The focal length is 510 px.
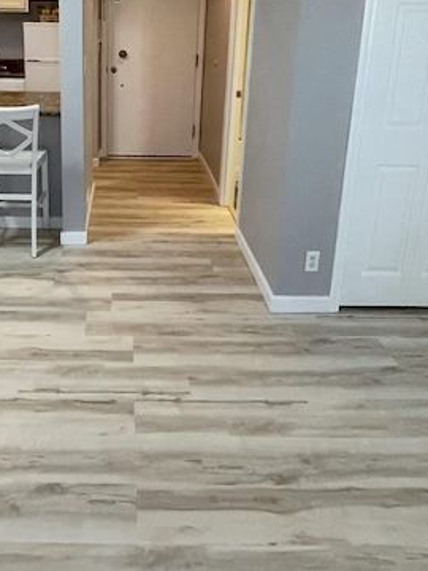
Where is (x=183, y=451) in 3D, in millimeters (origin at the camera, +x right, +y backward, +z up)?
(-144, -2059, -562)

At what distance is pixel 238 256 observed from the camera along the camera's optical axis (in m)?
3.56

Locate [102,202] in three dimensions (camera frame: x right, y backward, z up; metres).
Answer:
(-0.99, -4.26, 0.75)

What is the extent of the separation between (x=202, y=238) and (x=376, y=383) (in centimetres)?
162

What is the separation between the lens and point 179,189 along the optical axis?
467cm

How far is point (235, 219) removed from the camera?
4029mm

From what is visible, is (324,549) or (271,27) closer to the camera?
(324,549)

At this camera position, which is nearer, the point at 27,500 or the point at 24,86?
the point at 27,500

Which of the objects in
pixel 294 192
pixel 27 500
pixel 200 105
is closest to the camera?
pixel 27 500

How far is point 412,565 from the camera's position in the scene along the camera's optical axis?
6.06ft

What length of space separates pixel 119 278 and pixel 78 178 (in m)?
0.75

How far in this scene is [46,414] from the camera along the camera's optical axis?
2.10m

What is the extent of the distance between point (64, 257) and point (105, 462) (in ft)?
5.49

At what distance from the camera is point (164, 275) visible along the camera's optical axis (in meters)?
3.22

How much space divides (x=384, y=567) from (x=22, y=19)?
5.04 metres

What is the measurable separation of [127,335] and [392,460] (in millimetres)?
1196

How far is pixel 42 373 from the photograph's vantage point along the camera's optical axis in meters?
2.30

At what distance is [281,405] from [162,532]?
76 cm

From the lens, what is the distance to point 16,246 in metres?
3.38

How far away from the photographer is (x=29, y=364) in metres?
2.34

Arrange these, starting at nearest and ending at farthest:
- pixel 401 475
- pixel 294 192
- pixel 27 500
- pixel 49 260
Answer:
pixel 27 500
pixel 401 475
pixel 294 192
pixel 49 260

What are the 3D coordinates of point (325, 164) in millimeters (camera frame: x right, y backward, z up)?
(547, -2647, 649)

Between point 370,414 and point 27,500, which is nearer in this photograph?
point 27,500
